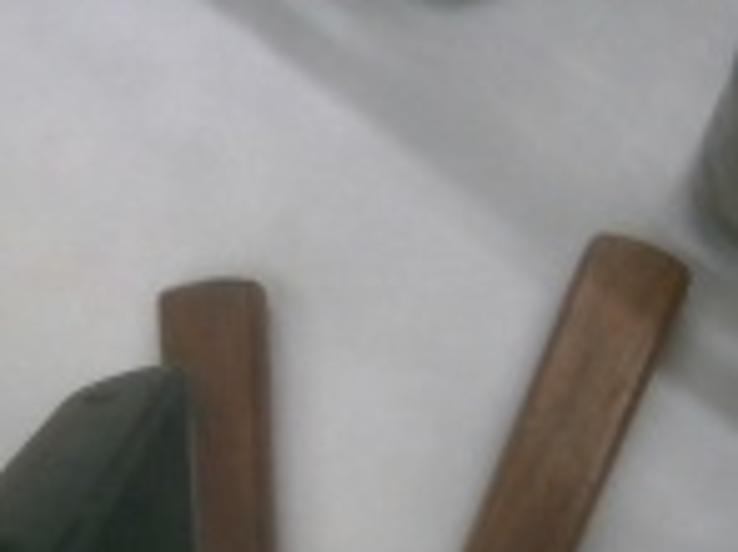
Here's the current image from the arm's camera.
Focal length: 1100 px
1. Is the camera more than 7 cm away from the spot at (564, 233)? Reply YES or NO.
YES
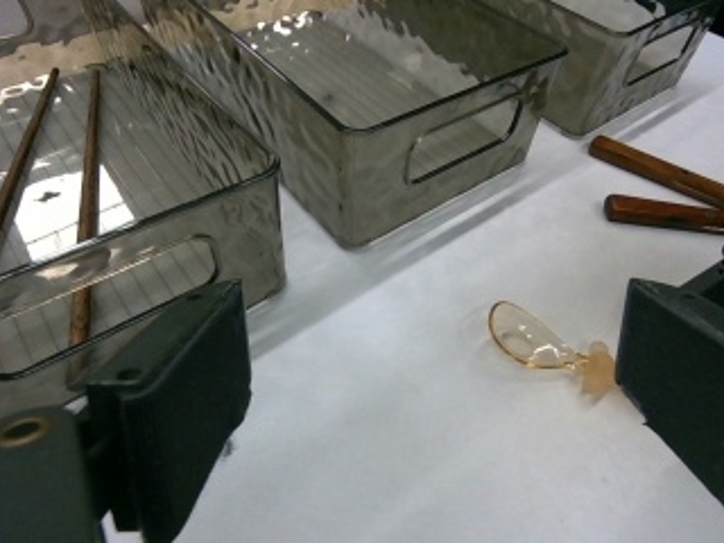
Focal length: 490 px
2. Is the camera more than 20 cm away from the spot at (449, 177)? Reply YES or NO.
YES
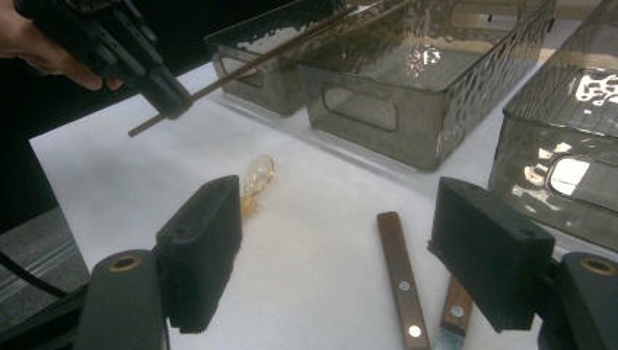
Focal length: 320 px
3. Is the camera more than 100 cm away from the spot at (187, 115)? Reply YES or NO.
NO
